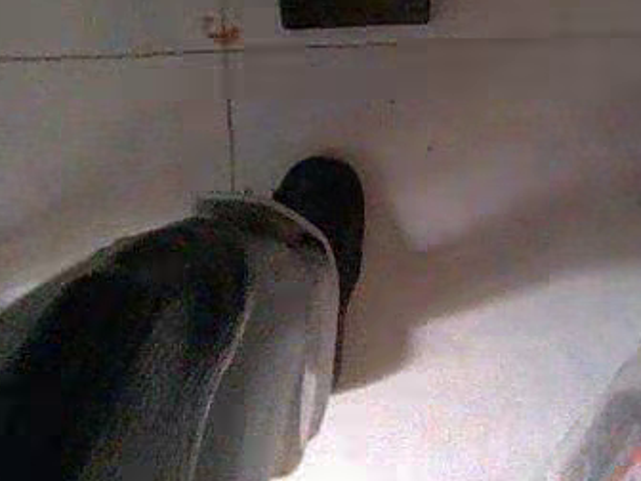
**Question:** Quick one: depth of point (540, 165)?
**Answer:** around 60.2 cm

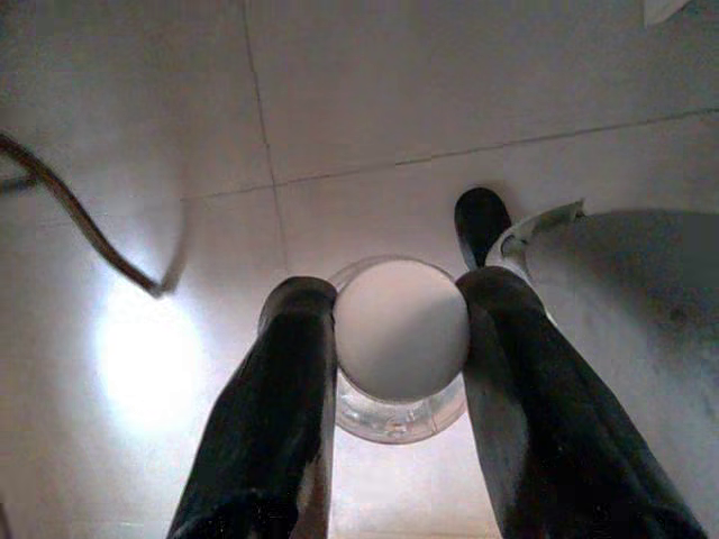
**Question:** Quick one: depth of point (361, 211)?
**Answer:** around 64.3 cm

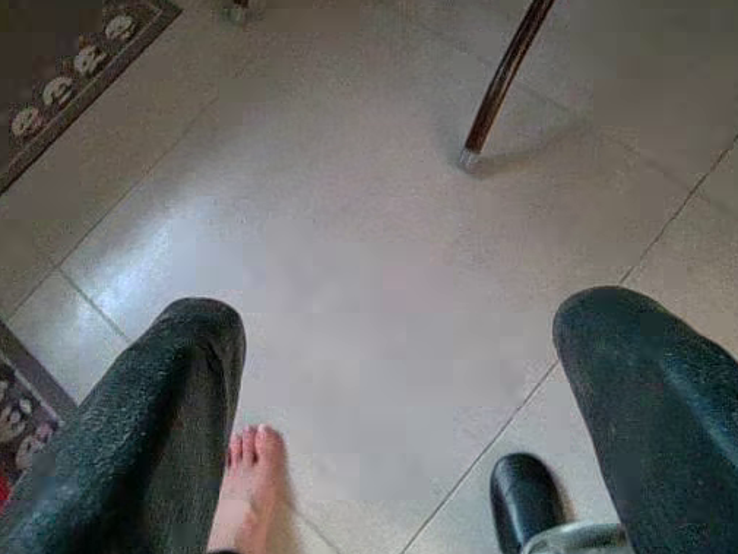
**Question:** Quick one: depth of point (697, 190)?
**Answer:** around 66.1 cm

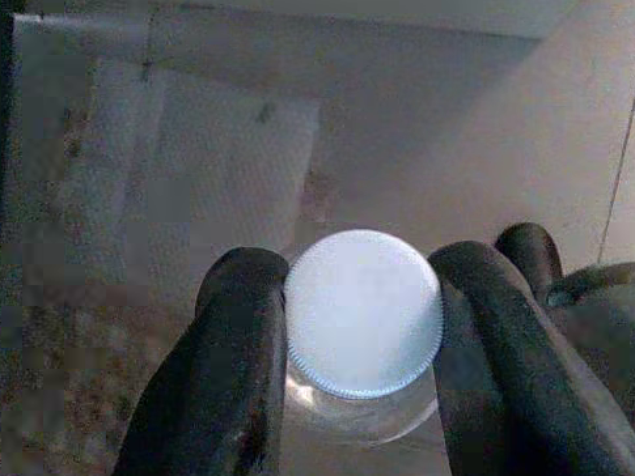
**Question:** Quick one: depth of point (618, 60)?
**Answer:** around 57.4 cm

